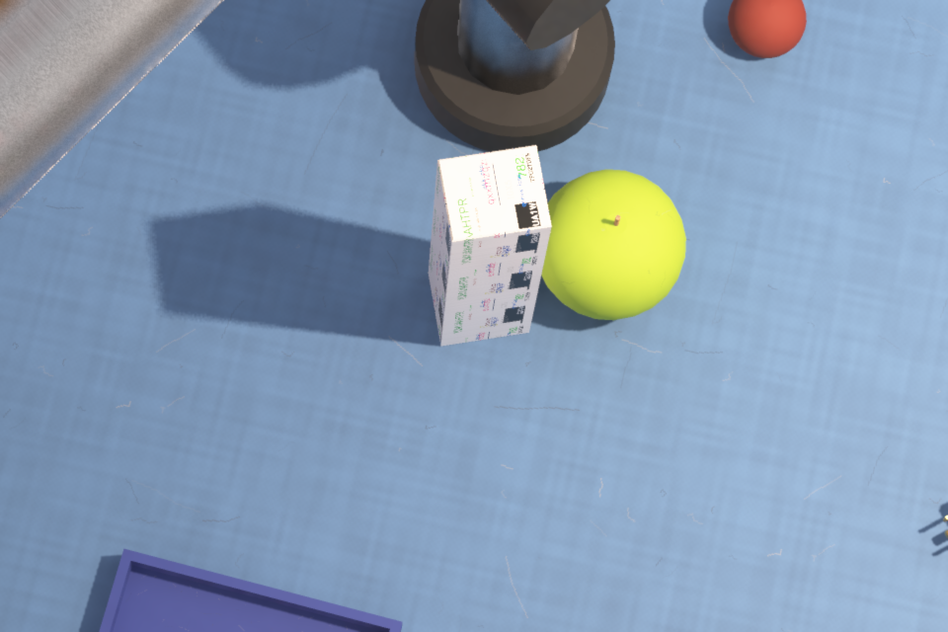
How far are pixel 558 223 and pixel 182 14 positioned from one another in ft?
1.474

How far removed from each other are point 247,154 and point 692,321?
0.240m

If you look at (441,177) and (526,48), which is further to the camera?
(526,48)

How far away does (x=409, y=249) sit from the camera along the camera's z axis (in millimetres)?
1473

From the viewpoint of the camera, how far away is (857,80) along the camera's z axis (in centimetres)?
150.7

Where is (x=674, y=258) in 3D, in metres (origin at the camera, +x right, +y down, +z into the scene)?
(0.097, -0.028, 1.423)

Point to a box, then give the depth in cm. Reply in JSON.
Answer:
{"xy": [487, 244], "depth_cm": 130.4}

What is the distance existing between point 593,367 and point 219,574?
0.699 feet

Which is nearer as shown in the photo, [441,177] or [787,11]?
[441,177]

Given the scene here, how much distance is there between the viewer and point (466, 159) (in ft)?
4.269

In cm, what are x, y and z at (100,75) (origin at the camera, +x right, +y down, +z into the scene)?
(-12.7, -8.1, 99.3)

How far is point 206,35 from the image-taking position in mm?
1500

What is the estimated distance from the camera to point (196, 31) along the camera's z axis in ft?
4.923

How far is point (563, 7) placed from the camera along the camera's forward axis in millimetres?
1313

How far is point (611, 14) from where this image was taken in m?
1.512

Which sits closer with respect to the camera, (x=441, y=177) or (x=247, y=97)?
(x=441, y=177)

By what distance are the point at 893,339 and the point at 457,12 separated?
0.896ft

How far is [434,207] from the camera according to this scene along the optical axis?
1359mm
